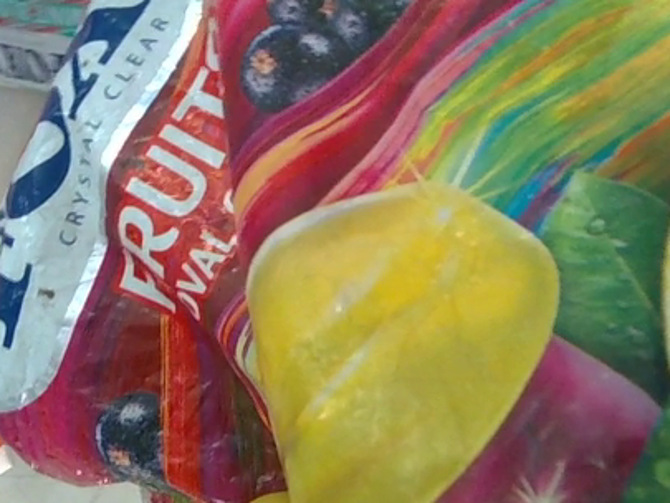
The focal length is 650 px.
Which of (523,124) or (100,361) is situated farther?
(100,361)

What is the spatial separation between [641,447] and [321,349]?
30 mm

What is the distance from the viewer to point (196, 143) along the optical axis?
8.9cm

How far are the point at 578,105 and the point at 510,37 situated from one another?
11mm

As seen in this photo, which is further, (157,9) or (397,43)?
(157,9)

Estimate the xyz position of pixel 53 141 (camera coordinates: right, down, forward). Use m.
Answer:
(-0.042, -0.016, 0.097)

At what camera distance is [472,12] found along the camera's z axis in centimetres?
7.4

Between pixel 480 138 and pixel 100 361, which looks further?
pixel 100 361

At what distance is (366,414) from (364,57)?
0.04 meters

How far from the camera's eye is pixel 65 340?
96 mm

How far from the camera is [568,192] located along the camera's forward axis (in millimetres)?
65

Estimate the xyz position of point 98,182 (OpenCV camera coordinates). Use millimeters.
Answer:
(-34, -10, 94)

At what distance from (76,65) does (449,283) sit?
0.225 ft

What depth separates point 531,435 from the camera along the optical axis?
0.06 meters

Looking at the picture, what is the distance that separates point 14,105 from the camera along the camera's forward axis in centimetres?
40.9

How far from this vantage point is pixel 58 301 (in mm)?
96

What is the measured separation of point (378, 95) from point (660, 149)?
0.03m

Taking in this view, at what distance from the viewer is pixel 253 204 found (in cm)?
7.3

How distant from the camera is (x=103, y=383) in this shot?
9.5 cm

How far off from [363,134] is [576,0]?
0.03 metres

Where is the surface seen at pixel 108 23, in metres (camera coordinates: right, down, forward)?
(-0.034, -0.034, 0.098)
